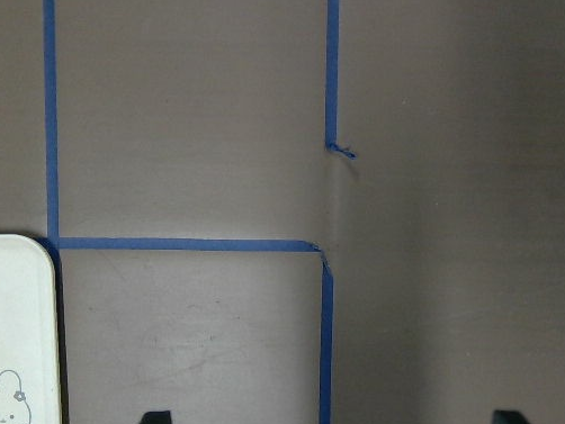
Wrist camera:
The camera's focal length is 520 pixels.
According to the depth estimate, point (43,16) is 0.456 metres from the camera.
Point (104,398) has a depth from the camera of 0.466 metres.
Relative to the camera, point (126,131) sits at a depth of 0.457 metres.
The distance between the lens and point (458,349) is 0.454 metres.
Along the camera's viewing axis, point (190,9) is 0.452 metres out.
